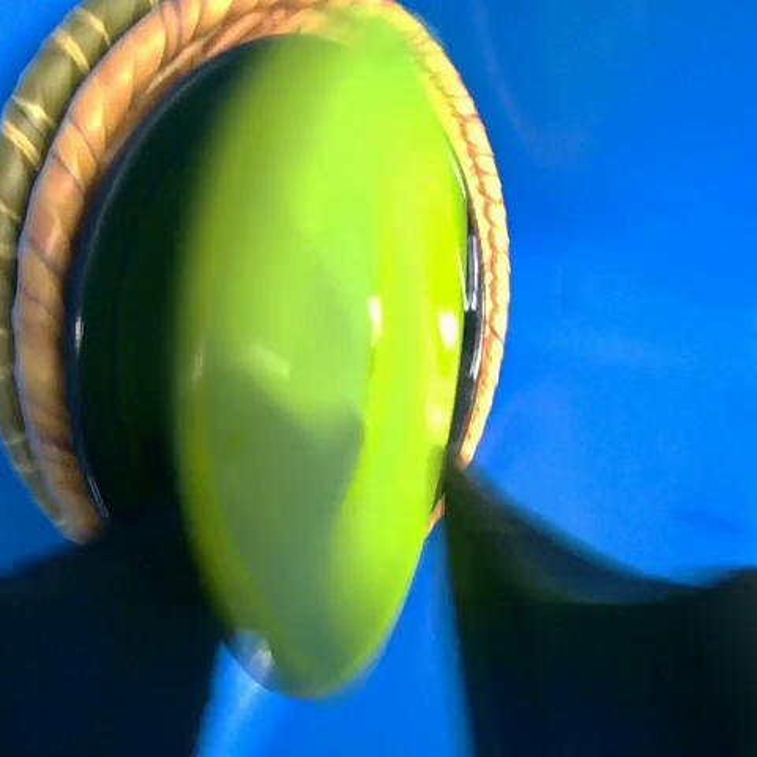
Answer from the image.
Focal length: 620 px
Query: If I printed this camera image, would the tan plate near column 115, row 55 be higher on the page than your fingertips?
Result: Yes
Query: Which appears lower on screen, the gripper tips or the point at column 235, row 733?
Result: The point at column 235, row 733
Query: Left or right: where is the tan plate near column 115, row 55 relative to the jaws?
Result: Left
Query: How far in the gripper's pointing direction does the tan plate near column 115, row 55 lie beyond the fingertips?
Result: ~1.5 in
